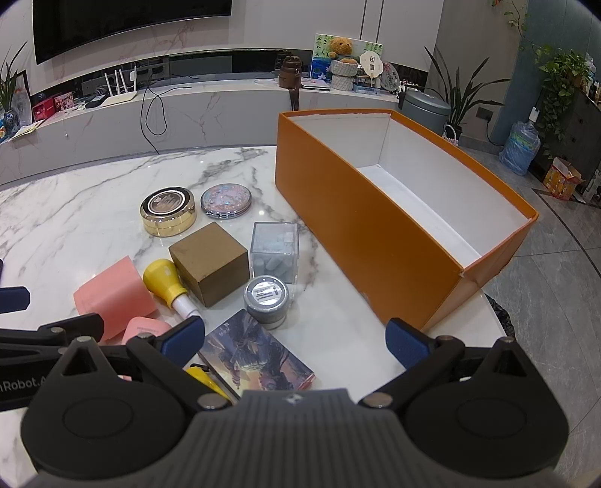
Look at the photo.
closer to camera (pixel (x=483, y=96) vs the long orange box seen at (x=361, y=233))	long orange box seen at (x=361, y=233)
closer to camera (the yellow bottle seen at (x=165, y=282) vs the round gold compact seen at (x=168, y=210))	yellow bottle
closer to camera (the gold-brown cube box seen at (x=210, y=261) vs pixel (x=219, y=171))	gold-brown cube box seen at (x=210, y=261)
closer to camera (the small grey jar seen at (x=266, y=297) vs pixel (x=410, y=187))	small grey jar seen at (x=266, y=297)
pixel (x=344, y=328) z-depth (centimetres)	26
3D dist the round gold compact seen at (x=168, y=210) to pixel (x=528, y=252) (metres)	1.45
